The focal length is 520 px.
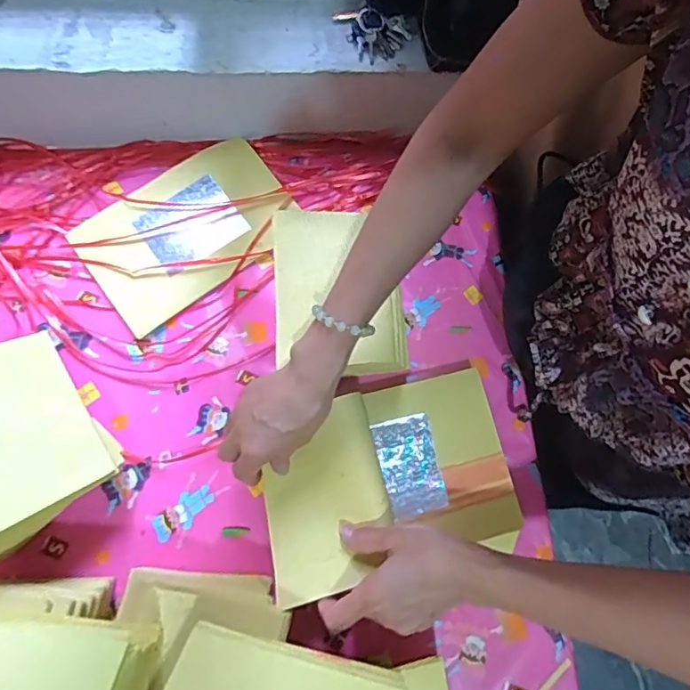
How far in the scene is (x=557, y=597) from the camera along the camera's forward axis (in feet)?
1.27

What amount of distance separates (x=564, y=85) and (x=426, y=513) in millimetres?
409

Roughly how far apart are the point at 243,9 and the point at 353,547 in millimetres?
596

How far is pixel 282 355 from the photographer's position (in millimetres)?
521

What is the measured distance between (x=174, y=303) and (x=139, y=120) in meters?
0.24

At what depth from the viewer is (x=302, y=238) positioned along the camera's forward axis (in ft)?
1.77

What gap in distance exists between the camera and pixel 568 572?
1.287 feet

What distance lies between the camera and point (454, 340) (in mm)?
613

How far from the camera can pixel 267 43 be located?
58.2 centimetres

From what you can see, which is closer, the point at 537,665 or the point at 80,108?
the point at 537,665

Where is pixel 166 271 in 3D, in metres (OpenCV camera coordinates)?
(-0.202, -0.091, 0.646)

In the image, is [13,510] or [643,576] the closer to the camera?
[643,576]

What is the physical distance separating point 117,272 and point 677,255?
588 millimetres

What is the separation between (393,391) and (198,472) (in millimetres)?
215

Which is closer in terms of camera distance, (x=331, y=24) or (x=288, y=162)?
(x=331, y=24)

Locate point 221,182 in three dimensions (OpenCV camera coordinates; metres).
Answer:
(-0.151, -0.208, 0.664)

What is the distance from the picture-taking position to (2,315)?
0.66m

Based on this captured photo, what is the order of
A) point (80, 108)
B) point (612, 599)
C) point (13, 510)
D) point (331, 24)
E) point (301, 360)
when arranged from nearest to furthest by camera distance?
point (612, 599) < point (301, 360) < point (13, 510) < point (331, 24) < point (80, 108)

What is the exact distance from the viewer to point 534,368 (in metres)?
0.50

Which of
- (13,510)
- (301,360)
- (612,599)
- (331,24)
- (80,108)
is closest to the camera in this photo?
(612,599)

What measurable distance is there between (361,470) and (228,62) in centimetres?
46.3

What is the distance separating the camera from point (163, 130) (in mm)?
684

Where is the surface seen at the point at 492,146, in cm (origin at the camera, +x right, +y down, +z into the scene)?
(10.5, -14.1, 34.3)
